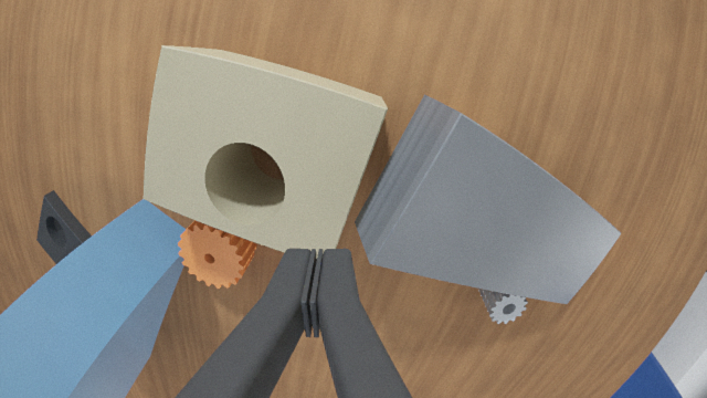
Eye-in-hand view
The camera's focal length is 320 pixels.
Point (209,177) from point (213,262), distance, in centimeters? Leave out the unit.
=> 6.4
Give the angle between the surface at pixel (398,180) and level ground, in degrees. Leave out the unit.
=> 74
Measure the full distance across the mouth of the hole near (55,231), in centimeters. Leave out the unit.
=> 2.8
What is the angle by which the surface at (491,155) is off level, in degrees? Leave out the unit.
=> 16
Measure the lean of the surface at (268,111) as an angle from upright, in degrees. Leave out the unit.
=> 90
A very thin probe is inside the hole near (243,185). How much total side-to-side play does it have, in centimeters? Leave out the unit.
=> 3.1
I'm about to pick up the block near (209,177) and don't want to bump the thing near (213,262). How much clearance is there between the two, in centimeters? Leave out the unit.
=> 2.0
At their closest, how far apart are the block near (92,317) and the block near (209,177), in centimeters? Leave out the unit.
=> 4.3
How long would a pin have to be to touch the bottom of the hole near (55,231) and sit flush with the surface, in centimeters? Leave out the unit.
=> 0.9
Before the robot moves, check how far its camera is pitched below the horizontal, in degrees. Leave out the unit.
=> 67
